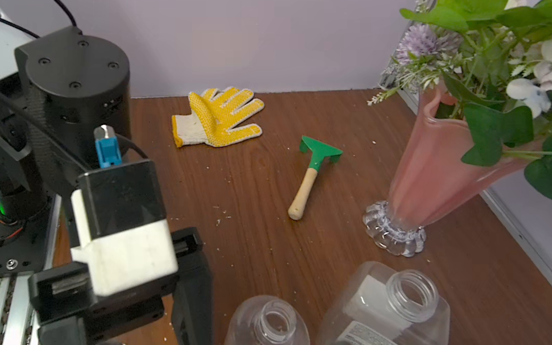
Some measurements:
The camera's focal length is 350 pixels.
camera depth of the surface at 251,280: 482 mm.
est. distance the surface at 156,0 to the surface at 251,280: 479 mm.
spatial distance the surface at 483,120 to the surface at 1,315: 551 mm.
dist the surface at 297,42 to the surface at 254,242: 423 mm.
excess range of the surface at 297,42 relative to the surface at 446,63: 339 mm.
